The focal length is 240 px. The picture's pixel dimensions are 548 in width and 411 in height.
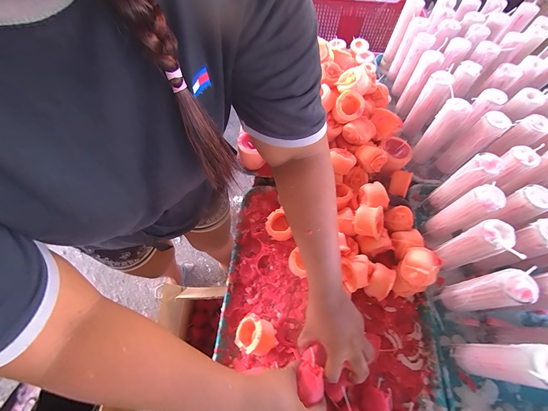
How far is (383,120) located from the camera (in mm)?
475

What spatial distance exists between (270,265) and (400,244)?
0.769 feet

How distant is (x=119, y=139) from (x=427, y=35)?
2.042 ft

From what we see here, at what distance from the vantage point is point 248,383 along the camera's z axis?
28.6cm

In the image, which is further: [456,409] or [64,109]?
[456,409]

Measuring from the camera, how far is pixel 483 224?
12.96 inches

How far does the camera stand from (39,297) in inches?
7.58

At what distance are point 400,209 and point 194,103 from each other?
1.319ft

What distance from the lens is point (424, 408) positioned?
36.4 centimetres

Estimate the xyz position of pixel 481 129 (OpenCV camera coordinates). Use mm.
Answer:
(358, -132, 422)

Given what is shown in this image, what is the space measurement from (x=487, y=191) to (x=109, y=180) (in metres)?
0.462

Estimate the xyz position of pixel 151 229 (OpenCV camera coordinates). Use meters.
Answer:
(-0.202, 0.039, 0.403)

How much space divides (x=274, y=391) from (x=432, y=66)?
60.7 centimetres

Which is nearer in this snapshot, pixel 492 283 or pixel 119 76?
pixel 119 76

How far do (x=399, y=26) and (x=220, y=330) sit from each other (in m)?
0.795

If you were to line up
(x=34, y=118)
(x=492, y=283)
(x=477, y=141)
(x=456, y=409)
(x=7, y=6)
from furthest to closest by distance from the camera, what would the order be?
(x=477, y=141)
(x=456, y=409)
(x=492, y=283)
(x=34, y=118)
(x=7, y=6)

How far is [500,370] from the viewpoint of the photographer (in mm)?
300

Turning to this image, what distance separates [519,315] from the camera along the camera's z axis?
1.379 ft

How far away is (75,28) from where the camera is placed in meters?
0.146

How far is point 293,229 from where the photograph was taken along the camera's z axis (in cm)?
35.5

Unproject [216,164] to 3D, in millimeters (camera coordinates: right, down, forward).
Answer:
(-54, -39, 231)

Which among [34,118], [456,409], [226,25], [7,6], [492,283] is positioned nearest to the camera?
[7,6]

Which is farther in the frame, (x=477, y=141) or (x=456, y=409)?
(x=477, y=141)
